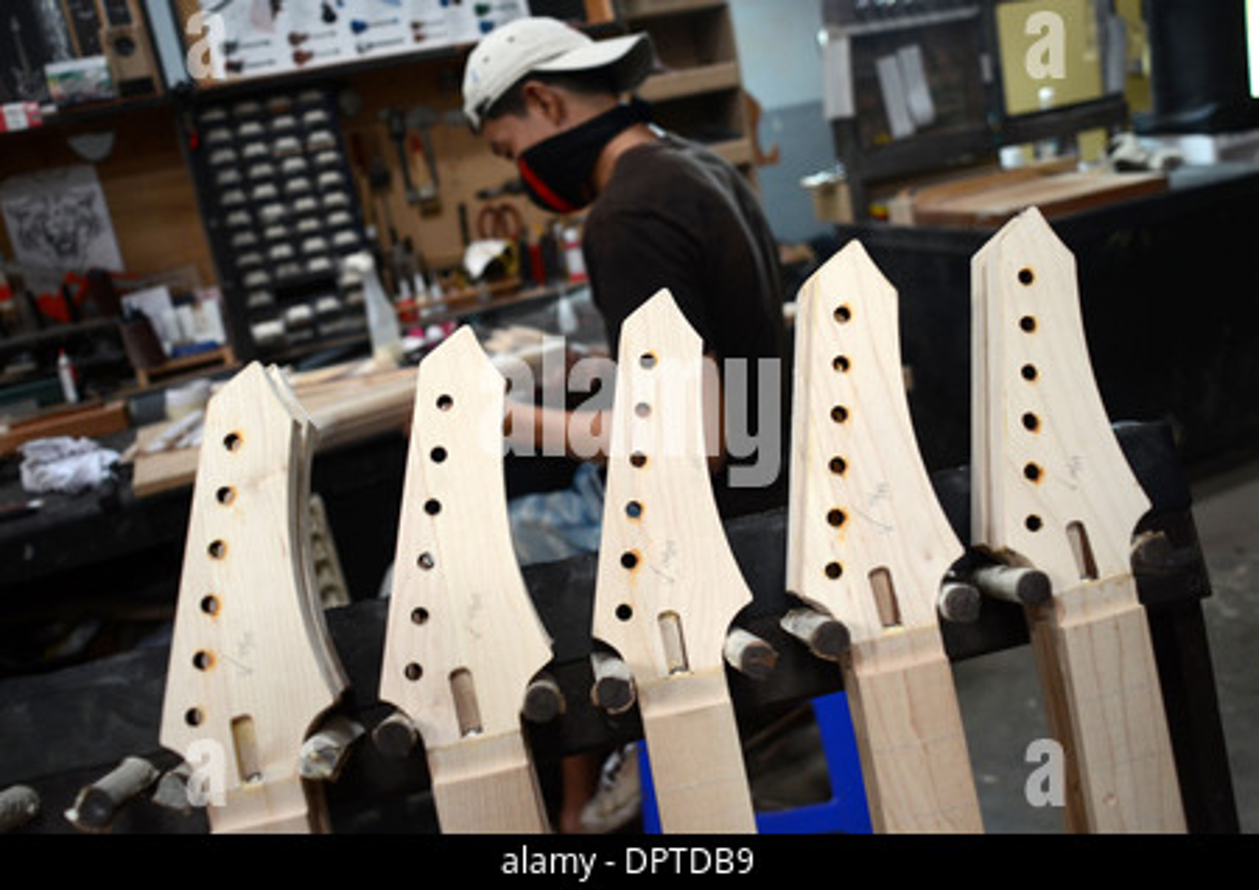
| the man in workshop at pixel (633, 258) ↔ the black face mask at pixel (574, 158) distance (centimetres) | 26 |
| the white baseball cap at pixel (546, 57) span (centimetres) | 25 |
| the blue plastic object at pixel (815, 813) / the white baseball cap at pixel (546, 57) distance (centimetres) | 110 |
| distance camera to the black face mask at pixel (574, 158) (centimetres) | 231 |
